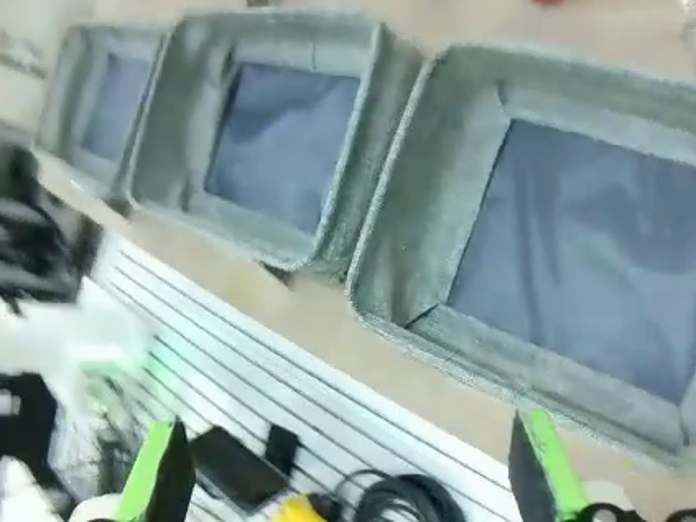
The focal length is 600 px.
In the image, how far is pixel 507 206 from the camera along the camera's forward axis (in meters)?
0.452

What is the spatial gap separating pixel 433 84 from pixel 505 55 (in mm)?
61

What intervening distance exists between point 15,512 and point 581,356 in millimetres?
1042

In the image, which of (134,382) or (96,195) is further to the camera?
(134,382)

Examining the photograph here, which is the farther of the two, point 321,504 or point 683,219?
point 321,504

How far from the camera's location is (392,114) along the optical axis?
47.5 centimetres

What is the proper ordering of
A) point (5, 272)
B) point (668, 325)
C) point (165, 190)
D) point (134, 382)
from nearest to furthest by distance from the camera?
point (668, 325) → point (165, 190) → point (134, 382) → point (5, 272)

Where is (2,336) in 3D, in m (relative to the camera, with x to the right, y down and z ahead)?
(-0.515, 0.111, 0.783)

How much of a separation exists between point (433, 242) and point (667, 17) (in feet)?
0.880

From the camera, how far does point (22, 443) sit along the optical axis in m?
1.839

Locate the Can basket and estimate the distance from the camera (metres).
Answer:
[596, 81], 0.365 metres

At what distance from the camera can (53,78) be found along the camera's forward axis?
829 mm

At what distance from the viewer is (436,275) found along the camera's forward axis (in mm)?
473

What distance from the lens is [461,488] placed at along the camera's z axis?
1.975 feet

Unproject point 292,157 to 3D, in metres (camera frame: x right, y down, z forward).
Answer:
(-0.057, -0.106, 0.601)

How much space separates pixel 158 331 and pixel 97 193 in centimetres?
29.0

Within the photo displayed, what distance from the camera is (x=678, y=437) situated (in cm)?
34.2

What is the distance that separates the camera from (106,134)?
2.759 feet
